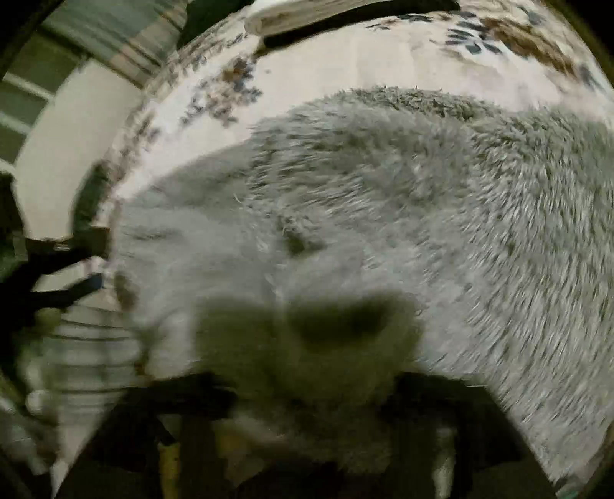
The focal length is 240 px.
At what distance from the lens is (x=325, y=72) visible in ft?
0.507

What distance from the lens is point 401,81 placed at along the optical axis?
125 millimetres

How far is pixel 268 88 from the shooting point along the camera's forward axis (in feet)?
0.604

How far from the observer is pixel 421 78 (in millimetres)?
117

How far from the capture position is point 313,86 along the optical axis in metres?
0.158

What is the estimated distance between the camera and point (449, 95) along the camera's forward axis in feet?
0.352

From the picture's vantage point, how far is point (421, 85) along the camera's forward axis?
118 mm

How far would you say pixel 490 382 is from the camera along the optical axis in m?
0.079

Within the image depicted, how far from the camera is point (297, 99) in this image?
0.163 meters
